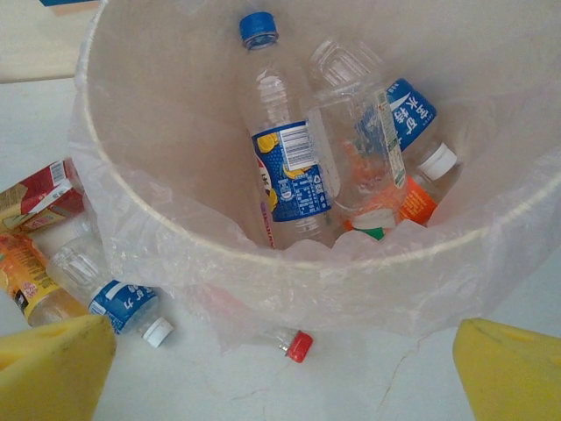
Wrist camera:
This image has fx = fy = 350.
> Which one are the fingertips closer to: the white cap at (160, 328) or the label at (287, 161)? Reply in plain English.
The label is the nearer one.
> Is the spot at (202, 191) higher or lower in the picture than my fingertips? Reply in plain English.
In the picture, the spot at (202, 191) appears higher than the fingertips.
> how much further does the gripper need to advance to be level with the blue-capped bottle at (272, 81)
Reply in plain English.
Roughly 0.240 m ahead of the tips.
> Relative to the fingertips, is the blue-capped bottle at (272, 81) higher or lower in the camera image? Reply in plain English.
In the camera image, the blue-capped bottle at (272, 81) appears higher than the fingertips.
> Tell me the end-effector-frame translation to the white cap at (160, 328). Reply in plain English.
It's 0.141 m left, 0.231 m down and 0.226 m forward in the gripper's frame.
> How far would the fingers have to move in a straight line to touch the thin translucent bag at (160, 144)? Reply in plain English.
I estimate 0.183 m.
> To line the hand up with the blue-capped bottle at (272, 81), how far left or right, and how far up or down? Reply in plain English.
Jog 0.009 m left and 0.039 m up.
